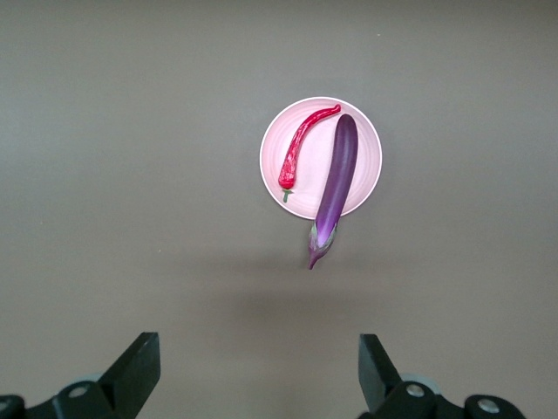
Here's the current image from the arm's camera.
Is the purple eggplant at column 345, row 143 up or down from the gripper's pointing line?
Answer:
up
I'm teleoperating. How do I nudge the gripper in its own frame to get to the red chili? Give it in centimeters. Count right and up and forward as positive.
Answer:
(2.0, 8.7, 39.6)
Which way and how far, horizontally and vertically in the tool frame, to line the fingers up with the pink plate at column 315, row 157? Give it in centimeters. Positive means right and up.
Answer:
(6.5, 11.9)
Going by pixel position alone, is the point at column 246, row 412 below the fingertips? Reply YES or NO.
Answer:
YES
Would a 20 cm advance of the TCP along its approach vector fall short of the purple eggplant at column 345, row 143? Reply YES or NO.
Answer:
YES
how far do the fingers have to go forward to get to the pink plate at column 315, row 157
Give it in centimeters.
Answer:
41.0
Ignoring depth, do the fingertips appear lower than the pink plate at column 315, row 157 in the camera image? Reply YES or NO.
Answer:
YES
